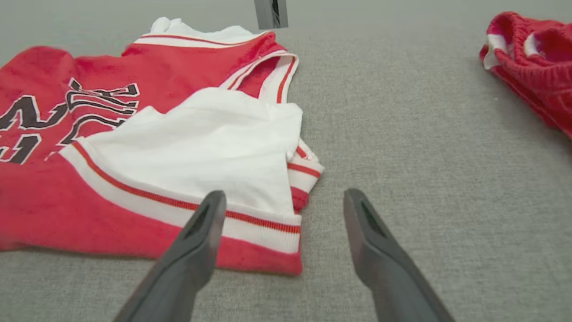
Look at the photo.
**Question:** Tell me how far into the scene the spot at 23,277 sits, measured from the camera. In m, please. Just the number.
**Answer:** 0.146

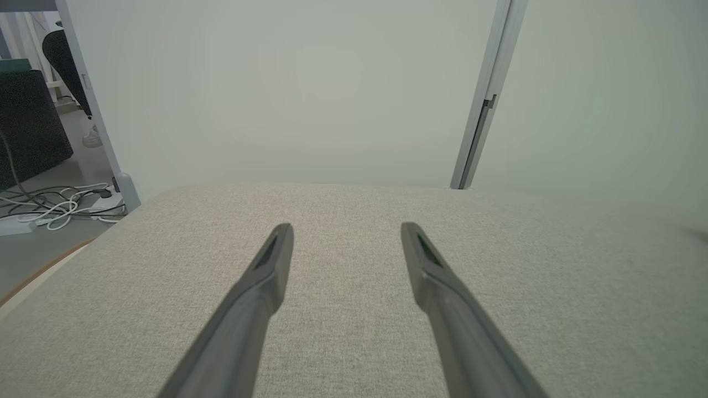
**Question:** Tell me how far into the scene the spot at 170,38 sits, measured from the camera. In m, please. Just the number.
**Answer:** 0.601

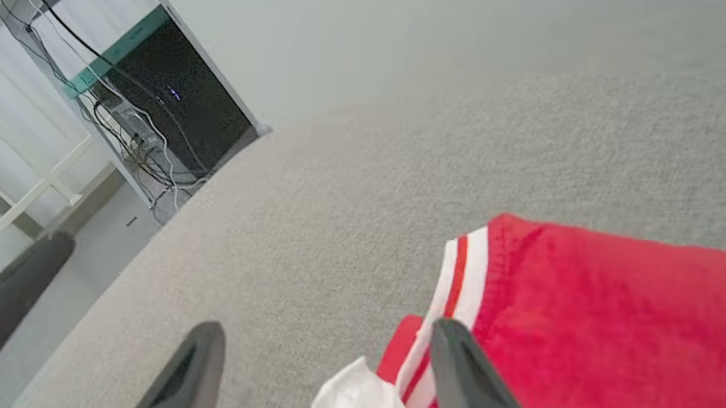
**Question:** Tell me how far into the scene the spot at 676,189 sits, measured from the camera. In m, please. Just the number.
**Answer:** 0.214

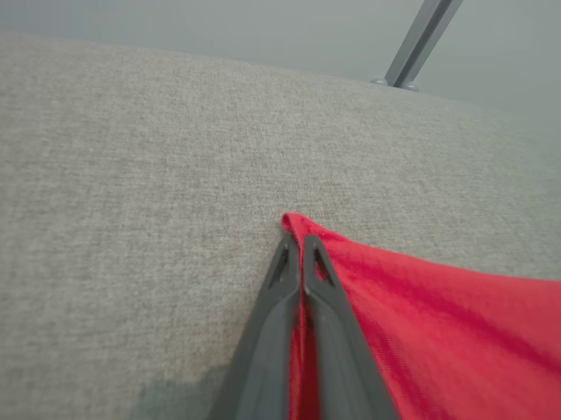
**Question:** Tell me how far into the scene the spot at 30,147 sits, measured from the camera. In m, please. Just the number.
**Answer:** 0.107

